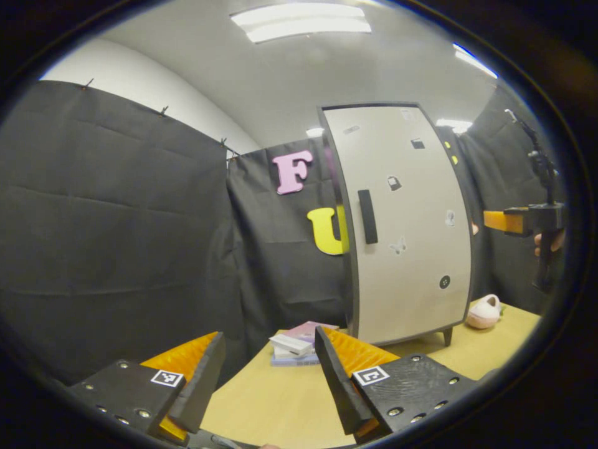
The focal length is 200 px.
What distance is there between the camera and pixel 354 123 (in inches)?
22.04

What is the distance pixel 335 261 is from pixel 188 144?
1.233 meters

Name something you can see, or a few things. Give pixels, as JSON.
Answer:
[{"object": "tan wooden table", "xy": [271, 398]}]

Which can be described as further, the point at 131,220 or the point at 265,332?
the point at 265,332

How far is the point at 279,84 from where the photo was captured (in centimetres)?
191.3

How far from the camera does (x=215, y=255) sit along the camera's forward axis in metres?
1.076

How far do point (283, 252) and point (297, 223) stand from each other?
0.728ft

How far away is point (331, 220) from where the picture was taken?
3.984ft

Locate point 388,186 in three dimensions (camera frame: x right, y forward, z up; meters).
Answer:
(0.255, 0.513, 0.118)

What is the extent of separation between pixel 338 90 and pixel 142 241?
2.844 meters

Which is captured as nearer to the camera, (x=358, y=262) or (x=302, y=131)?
(x=358, y=262)

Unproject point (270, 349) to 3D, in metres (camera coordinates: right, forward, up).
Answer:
(-0.095, 0.694, -0.610)

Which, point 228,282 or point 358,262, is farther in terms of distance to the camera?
point 228,282

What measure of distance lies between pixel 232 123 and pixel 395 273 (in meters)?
2.926

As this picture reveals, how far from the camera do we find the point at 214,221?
1161 mm

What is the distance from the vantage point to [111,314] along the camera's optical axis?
0.394 metres

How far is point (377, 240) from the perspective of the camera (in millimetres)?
494

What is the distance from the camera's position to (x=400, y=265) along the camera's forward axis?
479mm
